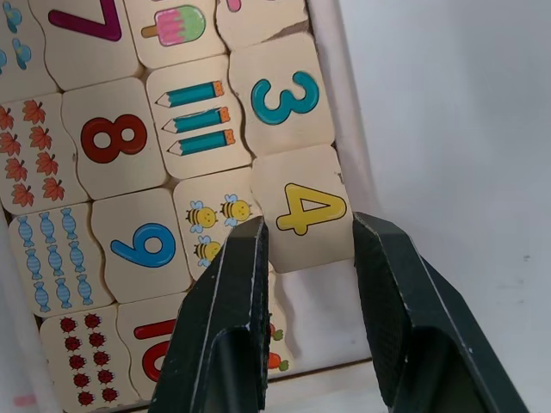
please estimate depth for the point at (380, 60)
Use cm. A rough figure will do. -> It's about 11 cm away.
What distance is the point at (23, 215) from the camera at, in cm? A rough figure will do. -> Its depth is about 11 cm.
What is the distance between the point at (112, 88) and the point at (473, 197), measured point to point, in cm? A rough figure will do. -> approx 12 cm
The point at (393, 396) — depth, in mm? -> Its depth is about 69 mm.
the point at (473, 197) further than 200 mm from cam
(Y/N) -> N.
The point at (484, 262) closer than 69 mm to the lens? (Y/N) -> N.
